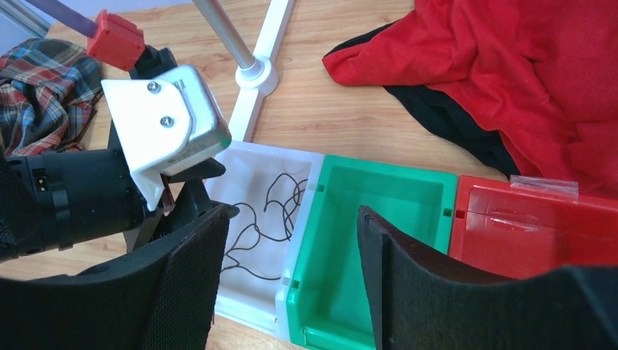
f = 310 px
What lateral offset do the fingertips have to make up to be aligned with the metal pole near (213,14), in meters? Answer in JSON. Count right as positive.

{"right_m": -0.096}

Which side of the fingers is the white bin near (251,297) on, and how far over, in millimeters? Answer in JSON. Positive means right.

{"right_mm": -55}

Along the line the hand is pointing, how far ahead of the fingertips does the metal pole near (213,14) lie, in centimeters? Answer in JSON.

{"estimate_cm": 27.0}

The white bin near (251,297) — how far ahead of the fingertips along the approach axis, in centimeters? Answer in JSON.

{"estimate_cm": 3.9}

